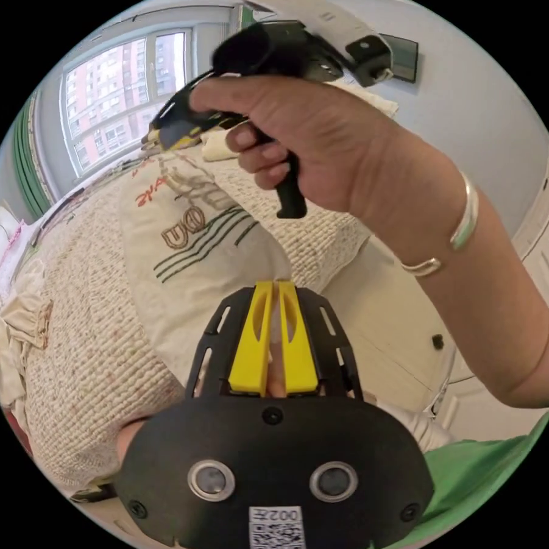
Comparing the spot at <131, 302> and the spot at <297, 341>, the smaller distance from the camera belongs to the spot at <297, 341>.
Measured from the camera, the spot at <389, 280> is 1004 mm away.
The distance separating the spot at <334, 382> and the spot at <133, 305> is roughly 267 mm.
